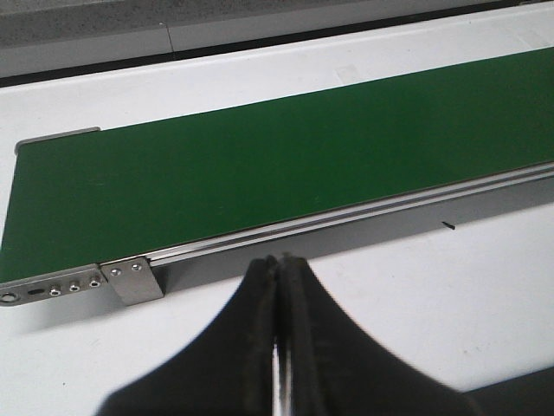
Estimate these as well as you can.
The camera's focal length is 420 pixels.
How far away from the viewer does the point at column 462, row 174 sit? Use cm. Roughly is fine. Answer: 37 centimeters
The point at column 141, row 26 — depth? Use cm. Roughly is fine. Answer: 55 centimeters
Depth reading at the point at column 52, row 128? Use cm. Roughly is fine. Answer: 52 centimeters
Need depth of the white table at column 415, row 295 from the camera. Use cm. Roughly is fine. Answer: 37 centimeters
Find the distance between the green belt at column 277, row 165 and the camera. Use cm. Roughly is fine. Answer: 38 centimeters
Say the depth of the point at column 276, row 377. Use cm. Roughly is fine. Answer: 23 centimeters
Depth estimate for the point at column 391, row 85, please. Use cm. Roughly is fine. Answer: 45 centimeters
